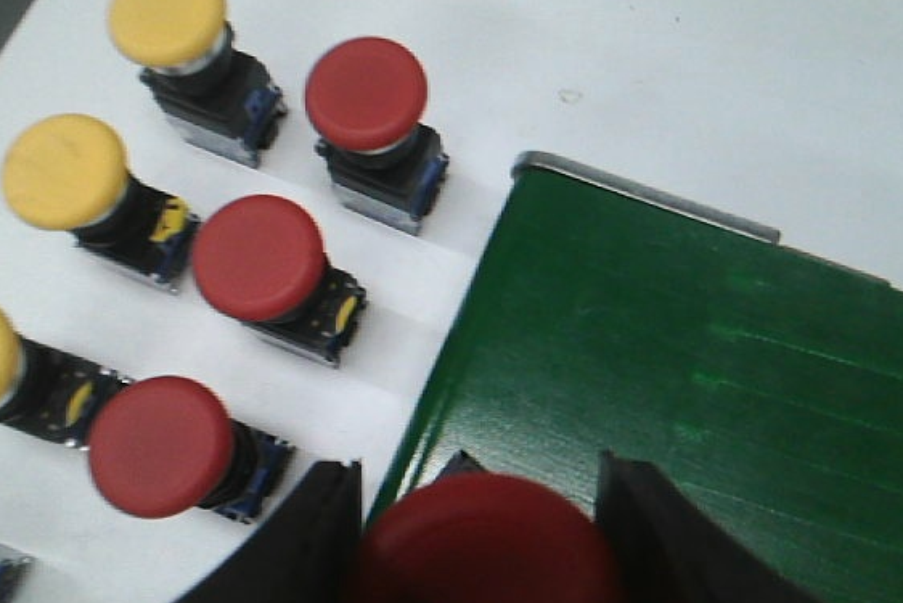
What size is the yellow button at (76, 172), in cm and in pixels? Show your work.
True size: about 3.7 cm
Edge pixels: (2, 172), (127, 172)
Size in the image = 127 - 2 = 125 px
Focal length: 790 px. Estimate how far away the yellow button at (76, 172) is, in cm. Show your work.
Distance = focal length * true size / size in the image = 790 * 3.7 / 125 = 23.4 cm
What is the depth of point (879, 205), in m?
0.30
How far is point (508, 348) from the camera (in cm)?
22.2
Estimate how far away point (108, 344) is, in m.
0.30
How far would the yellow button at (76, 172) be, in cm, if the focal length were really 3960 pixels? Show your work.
Distance = focal length * true size / size in the image = 3960 * 3.7 / 125 = 117.2 cm
